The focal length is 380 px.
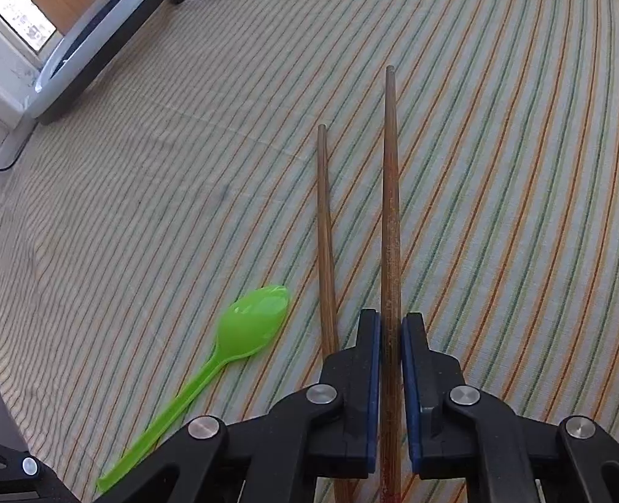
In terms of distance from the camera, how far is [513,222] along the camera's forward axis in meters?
0.134

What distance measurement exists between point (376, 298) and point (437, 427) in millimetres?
79

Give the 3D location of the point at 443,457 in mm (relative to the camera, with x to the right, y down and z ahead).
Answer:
(24, 41, 63)

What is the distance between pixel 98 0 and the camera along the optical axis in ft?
1.253

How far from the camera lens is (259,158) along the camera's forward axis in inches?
7.60

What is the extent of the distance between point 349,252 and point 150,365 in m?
0.119

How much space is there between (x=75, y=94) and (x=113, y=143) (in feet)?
0.321

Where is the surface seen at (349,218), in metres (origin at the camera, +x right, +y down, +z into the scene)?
(0.017, -0.014, 0.163)

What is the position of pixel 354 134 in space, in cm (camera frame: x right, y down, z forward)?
(2.1, -5.6, 17.6)

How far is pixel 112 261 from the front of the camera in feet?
0.700

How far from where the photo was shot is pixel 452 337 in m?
0.131

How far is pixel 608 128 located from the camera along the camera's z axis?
0.415ft

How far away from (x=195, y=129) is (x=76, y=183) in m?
0.123

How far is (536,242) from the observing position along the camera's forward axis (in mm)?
128

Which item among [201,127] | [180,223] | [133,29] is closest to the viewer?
[180,223]

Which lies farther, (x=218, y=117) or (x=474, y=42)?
(x=218, y=117)

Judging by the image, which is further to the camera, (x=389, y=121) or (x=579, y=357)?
(x=389, y=121)

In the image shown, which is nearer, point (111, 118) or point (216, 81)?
point (216, 81)

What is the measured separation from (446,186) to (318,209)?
57mm

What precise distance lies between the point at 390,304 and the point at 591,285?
0.079 metres

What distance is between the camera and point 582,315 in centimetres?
11.3

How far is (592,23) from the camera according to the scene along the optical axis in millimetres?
144

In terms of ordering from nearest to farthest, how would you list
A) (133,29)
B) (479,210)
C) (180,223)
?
(479,210)
(180,223)
(133,29)
